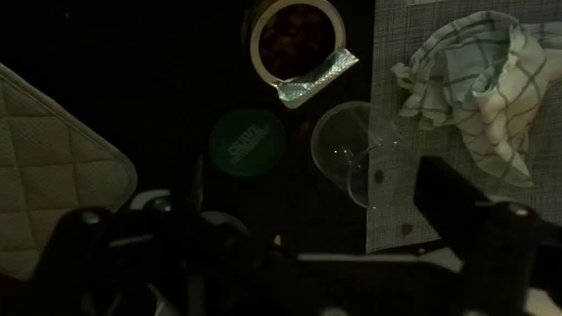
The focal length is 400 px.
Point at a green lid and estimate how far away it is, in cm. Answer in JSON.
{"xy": [247, 143], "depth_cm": 44.8}
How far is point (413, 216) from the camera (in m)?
0.525
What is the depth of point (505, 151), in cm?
43.1
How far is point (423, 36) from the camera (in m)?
0.426
